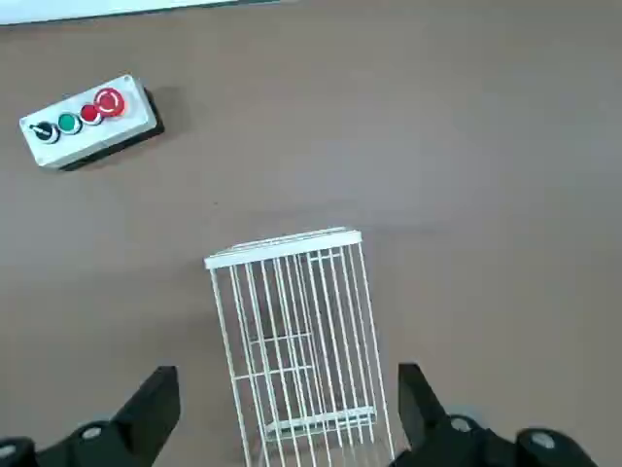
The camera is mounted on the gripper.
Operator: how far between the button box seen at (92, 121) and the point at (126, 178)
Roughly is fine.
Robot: About 10 cm
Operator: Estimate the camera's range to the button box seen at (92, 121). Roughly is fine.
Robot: About 51 cm
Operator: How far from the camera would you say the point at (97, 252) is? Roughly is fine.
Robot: About 59 cm
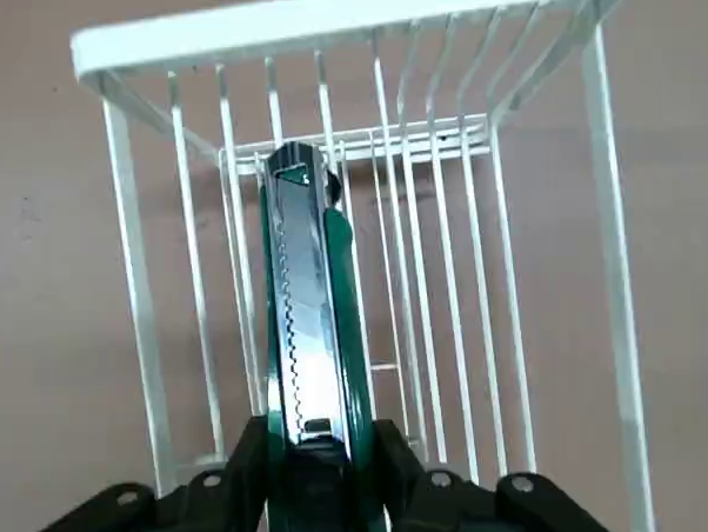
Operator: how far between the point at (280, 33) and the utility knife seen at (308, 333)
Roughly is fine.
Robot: About 9 cm
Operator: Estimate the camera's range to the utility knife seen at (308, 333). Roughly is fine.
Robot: About 14 cm
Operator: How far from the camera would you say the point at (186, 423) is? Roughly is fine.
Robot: About 32 cm
